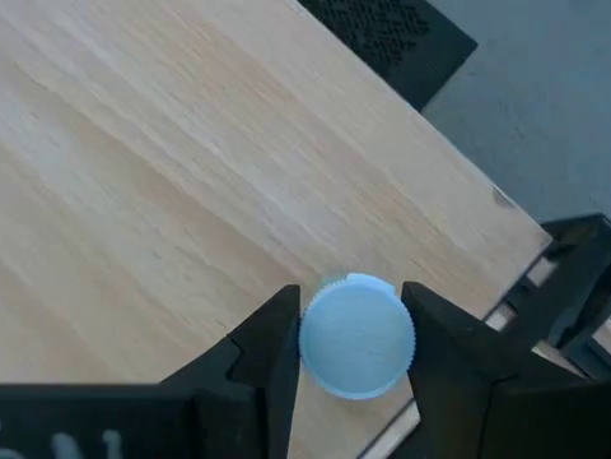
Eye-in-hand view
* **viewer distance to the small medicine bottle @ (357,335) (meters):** 0.089
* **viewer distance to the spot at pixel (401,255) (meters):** 0.151
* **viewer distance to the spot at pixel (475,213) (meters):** 0.152
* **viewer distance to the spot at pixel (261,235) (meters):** 0.152
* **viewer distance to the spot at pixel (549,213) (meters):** 1.147
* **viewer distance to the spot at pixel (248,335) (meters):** 0.074
